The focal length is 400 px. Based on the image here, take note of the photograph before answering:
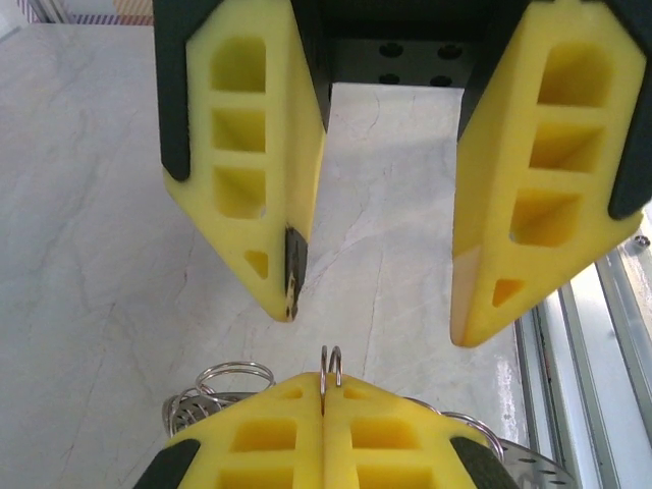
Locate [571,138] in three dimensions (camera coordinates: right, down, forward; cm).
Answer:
(4.3, -1.8, 6.8)

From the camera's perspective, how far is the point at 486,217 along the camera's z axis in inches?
2.82

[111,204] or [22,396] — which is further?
[111,204]

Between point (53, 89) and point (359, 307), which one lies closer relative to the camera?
point (359, 307)

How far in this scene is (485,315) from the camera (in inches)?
2.95

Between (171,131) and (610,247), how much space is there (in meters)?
0.081

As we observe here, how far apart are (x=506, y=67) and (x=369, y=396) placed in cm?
6.6

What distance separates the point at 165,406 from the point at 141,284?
3.97 inches

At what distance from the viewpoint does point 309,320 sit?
27.2 centimetres

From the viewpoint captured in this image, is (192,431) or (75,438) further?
(75,438)

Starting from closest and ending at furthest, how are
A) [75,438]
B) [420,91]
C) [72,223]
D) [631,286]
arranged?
[75,438] < [631,286] < [72,223] < [420,91]

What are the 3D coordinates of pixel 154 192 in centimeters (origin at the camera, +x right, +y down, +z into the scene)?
(-15.3, -5.0, 36.7)

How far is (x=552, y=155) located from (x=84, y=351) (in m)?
0.293

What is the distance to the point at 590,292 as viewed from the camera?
273 mm

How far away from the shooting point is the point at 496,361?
247 mm

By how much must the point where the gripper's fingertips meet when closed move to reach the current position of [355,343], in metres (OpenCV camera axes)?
(0.022, 0.028, 0.167)

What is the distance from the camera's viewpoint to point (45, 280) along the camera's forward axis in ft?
1.010

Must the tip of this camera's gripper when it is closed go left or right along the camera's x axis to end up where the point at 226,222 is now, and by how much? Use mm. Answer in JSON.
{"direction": "left", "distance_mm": 19}

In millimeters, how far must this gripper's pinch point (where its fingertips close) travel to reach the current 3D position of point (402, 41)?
92

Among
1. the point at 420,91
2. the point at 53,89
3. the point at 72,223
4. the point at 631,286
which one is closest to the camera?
the point at 631,286

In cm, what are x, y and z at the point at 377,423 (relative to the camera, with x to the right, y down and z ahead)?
(1.0, 3.2, 7.2)

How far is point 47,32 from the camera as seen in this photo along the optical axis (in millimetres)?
628

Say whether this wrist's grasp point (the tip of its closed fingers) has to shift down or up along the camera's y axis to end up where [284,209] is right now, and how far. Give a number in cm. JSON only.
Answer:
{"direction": "up", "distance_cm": 4.2}

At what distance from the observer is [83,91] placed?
0.498 m

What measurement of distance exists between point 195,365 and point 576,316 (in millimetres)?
252

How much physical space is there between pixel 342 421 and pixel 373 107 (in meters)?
0.410

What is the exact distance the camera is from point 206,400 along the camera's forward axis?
0.771 ft
